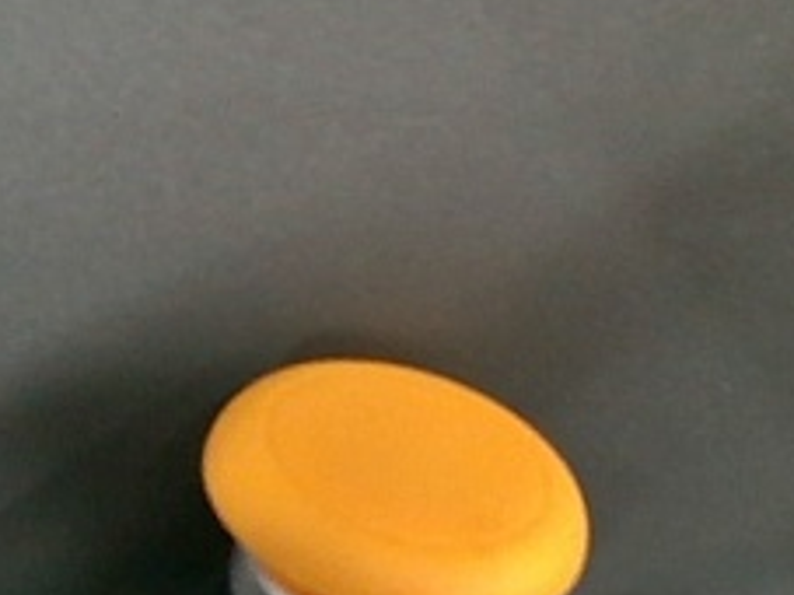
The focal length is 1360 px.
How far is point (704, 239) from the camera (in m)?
0.151
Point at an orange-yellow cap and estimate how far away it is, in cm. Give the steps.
Position in the image: (383, 488)
Edges: (211, 497), (582, 497)
Span in pixels = 582 - 211 = 371 px
True span ≈ 3.6 cm
Depth = focal length * true span / span in pixels = 1360 * 3.6 / 371 = 13.2 cm
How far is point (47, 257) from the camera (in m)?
0.142
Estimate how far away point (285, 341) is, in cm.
14.8
